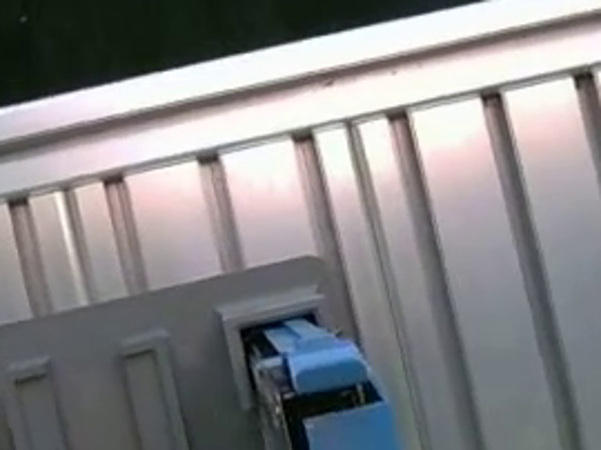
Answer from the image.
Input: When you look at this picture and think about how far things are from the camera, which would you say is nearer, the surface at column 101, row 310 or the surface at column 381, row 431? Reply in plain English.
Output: Looking at the surface at column 101, row 310 and the surface at column 381, row 431, the camera sits closer to the surface at column 381, row 431.
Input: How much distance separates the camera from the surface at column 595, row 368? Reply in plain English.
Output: The depth at the surface at column 595, row 368 is 36.9 cm.
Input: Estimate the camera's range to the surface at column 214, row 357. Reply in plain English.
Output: The surface at column 214, row 357 appears at a camera distance of 34.6 cm.
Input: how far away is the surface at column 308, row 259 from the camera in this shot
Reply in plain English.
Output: From the viewpoint of this photo, the surface at column 308, row 259 is 35.4 cm away.
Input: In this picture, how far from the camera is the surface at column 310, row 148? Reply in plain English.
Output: The surface at column 310, row 148 sits 36.7 cm from the camera.
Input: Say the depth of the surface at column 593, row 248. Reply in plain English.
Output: The surface at column 593, row 248 appears at a camera distance of 37.1 cm.
